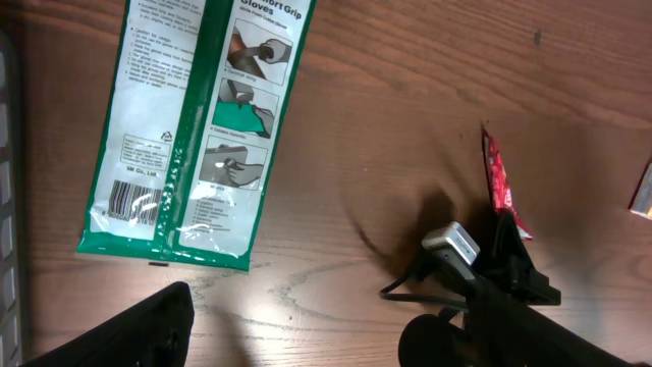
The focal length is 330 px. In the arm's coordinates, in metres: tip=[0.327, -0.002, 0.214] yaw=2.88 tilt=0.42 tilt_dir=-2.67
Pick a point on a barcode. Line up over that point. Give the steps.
Barcode: pixel (134, 200)
Spot straight below the gripper: (252, 181)
Gap right in the picture: about -0.094 m
Gap up in the picture: about -0.011 m
Picture right, in the arm's axes = (cos(yaw), sin(yaw)) = (cos(2.88), sin(2.88)) = (-0.966, 0.259)
Picture up, in the arm's axes = (-sin(yaw), cos(yaw)) = (-0.259, -0.966)
Move = gap right * picture right + gap up * picture up = -0.094 * (-0.966, 0.259) + (-0.011) * (-0.259, -0.966) = (0.094, -0.014) m
New position = tip + move = (0.327, -0.002) + (0.094, -0.014) = (0.421, -0.016) m
Distance to move = sqrt(0.094^2 + (-0.014)^2) = 0.095 m
Lined up before moving (within 0.02 m)? 0.095 >= 0.02, so no
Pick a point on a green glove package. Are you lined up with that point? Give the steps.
Green glove package: pixel (209, 51)
Spot straight below the gripper: (252, 181)
Gap right in the picture: about -0.032 m
Gap up in the picture: about 0.106 m
Picture right, in the arm's axes = (cos(yaw), sin(yaw)) = (cos(2.88), sin(2.88)) = (-0.966, 0.259)
Picture up, in the arm's axes = (-sin(yaw), cos(yaw)) = (-0.259, -0.966)
Move = gap right * picture right + gap up * picture up = -0.032 * (-0.966, 0.259) + 0.106 * (-0.259, -0.966) = (0.003, -0.111) m
New position = tip + move = (0.327, -0.002) + (0.003, -0.111) = (0.330, -0.113) m
Distance to move = sqrt(0.003^2 + (-0.111)^2) = 0.111 m
Lined up (within 0.02 m)? 0.111 >= 0.02, so no
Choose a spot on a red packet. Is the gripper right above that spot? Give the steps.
Red packet: pixel (496, 174)
Spot straight below the gripper: (252, 181)
Gap right in the picture: about 0.270 m
Gap up in the picture: about -0.004 m
Picture right, in the arm's axes = (cos(yaw), sin(yaw)) = (cos(2.88), sin(2.88)) = (-0.966, 0.259)
Picture up, in the arm's axes = (-sin(yaw), cos(yaw)) = (-0.259, -0.966)
Move = gap right * picture right + gap up * picture up = 0.270 * (-0.966, 0.259) + (-0.004) * (-0.259, -0.966) = (-0.260, 0.074) m
New position = tip + move = (0.327, -0.002) + (-0.260, 0.074) = (0.067, 0.072) m
Distance to move = sqrt((-0.260)^2 + 0.074^2) = 0.270 m
Lined up (within 0.02 m)? 0.270 >= 0.02, so no
